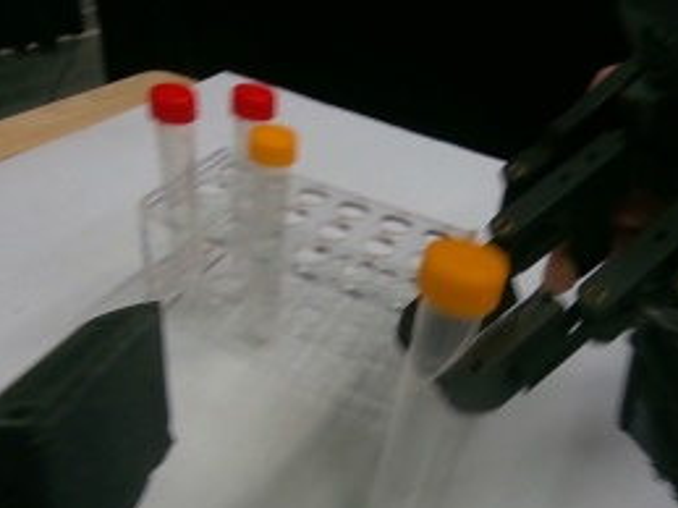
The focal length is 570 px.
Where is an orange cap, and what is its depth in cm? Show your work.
Pixel: (464, 268)
Edge pixels: (419, 270), (504, 287)
Span in pixels = √((504 - 419)² + (287 - 270)²) = 87 px
Real span ≈ 2.1 cm
Distance from the camera = focal length × real span / span in pixels = 570 × 2.1 / 87 = 13.8 cm
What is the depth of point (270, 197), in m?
0.252
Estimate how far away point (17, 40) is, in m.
2.124
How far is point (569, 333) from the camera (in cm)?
15.4
